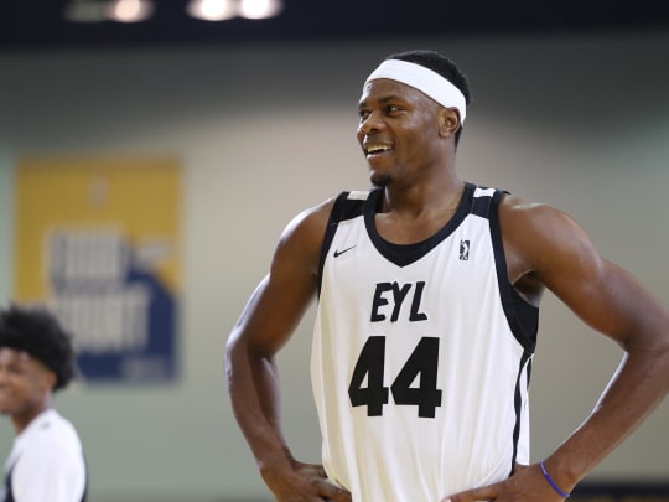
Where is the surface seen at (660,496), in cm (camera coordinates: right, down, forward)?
(192, 144, 1515)

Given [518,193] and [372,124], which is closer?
[372,124]

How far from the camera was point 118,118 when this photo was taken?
16.9 m

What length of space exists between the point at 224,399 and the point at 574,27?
3.17 meters

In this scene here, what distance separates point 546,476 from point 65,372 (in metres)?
4.49

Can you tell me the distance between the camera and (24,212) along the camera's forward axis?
16799mm

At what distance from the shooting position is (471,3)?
15070 millimetres

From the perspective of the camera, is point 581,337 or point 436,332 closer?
point 436,332

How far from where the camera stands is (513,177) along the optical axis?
15.9 metres

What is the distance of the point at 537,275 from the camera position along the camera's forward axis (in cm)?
553

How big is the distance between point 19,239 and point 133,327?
1024 millimetres

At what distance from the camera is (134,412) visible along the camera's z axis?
16.3 meters

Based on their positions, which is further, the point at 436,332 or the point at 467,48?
the point at 467,48

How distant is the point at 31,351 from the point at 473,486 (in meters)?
4.36

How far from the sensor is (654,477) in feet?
50.1

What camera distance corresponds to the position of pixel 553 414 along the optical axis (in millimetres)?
15436

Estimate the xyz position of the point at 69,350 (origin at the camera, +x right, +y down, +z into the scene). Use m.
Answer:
(-0.98, 0.37, 9.55)

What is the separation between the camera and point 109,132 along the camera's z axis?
1686 cm

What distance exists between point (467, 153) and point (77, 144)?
266cm

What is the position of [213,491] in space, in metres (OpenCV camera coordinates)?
(-0.75, 1.49, 15.99)

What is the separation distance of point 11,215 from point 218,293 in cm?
155
